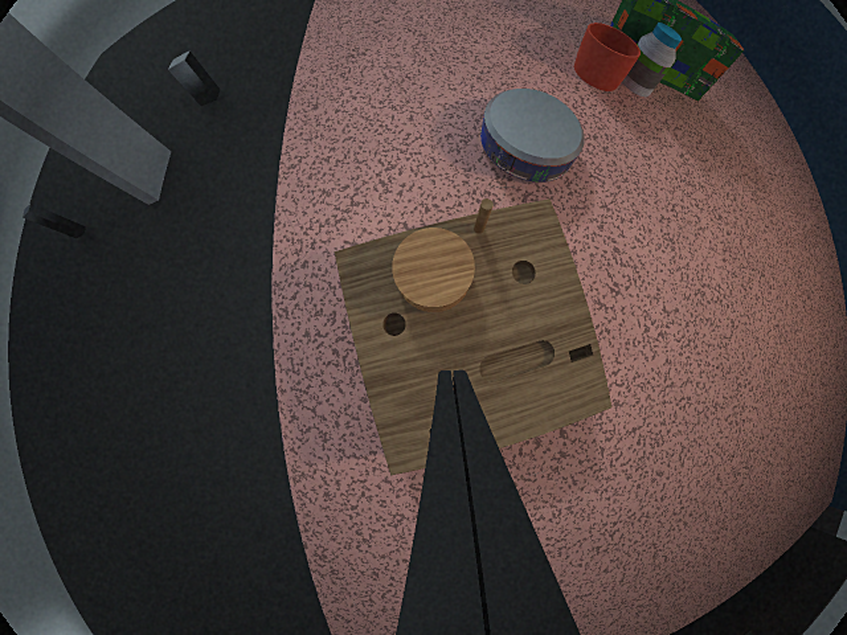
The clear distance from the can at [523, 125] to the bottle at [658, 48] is 6 inches.
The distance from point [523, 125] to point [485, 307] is 6 inches.
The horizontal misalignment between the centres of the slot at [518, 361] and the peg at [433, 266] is 3 inches.
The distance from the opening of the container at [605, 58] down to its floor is 2 inches.
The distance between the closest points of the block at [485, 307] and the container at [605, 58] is 8 inches.
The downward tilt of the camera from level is 83°.
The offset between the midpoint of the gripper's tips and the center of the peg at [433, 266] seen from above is 2 inches.
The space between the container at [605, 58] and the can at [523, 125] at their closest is 4 inches.
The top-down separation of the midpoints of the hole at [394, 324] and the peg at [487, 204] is 3 inches.
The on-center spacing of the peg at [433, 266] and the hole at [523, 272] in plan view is 2 inches.
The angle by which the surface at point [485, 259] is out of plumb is 90°.
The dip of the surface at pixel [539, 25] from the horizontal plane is 0°.
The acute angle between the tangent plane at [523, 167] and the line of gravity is 1°.
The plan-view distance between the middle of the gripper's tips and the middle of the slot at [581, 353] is 3 inches.
